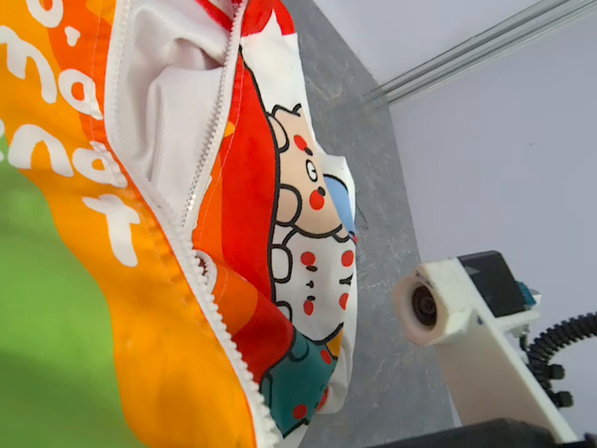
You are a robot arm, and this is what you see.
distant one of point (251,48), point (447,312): Point (251,48).
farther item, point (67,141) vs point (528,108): Point (528,108).
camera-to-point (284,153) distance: 27.6 cm.
